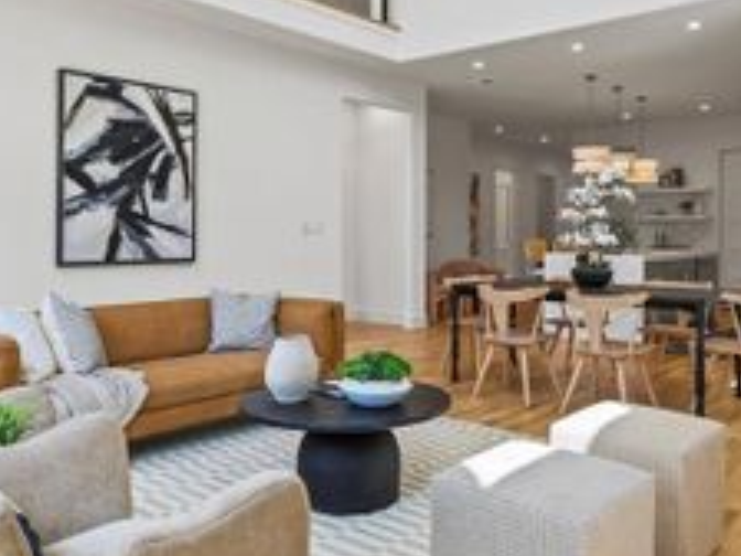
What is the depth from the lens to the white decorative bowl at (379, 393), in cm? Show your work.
Edges: (338, 387), (412, 387)
Real size parallel to the image plane: about 30.6 cm
Size in pixels = 412 - 338 = 74 px
Focal length: about 690 px
Distance = focal length * real size / size in pixels = 690 * 30.6 / 74 = 285.3 cm
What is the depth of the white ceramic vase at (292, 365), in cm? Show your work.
Edges: (291, 334), (291, 404)
Real size parallel to the image plane: about 29.4 cm
Size in pixels = 404 - 334 = 70 px
Distance = focal length * real size / size in pixels = 690 * 29.4 / 70 = 289.8 cm
